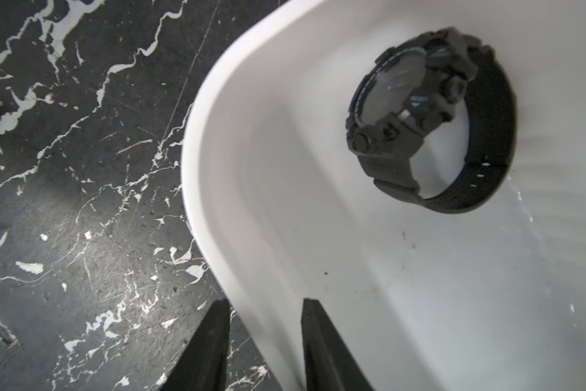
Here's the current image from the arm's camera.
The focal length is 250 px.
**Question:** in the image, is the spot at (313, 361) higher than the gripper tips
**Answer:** no

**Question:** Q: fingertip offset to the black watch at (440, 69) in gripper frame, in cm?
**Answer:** right 6.4 cm, up 7.7 cm, forward 3.8 cm

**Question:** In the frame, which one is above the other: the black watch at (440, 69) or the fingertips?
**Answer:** the black watch at (440, 69)

